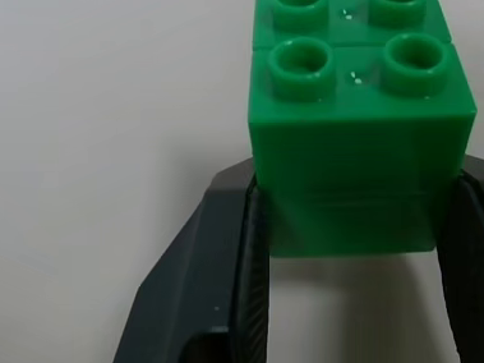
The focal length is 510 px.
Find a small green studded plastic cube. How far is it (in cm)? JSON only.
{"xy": [362, 118], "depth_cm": 7.4}
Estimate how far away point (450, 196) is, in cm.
8.4
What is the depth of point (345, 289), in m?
0.098
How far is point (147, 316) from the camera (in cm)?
6.3
